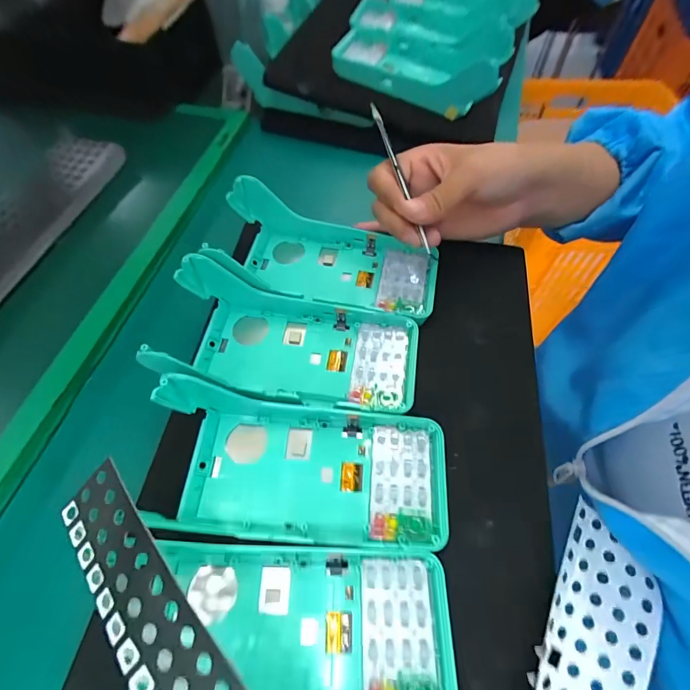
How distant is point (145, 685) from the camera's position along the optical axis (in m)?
0.14

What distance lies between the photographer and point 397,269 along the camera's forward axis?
1.008ft

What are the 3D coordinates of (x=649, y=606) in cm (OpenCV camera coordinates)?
(15.6, 13.4, 19.4)

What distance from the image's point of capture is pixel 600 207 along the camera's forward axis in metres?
0.29

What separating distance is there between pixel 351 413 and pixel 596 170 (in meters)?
0.26

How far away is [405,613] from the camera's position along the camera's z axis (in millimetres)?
197

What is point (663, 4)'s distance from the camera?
1.21 meters

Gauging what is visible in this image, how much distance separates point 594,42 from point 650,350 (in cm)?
149.1

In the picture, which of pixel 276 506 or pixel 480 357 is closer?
pixel 276 506

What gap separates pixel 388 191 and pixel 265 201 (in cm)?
10.2

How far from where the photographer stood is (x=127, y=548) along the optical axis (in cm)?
16.1

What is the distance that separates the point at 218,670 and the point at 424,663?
10.1 centimetres

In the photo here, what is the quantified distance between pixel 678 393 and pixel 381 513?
0.512 feet

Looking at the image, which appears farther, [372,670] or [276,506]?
[276,506]

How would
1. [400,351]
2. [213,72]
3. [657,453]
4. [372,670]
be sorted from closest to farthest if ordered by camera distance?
[372,670], [657,453], [400,351], [213,72]

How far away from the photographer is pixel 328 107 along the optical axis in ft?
1.39

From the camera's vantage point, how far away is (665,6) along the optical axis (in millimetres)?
1214

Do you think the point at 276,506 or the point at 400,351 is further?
the point at 400,351

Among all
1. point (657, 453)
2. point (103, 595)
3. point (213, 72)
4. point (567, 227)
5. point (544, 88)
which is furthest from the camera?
point (544, 88)

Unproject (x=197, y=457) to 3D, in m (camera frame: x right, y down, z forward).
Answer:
(-0.093, 0.071, 0.238)

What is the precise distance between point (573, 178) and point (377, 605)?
313mm

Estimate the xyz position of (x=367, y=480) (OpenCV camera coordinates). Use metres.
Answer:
(0.013, 0.082, 0.231)

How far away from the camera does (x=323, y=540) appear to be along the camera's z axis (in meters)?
0.21
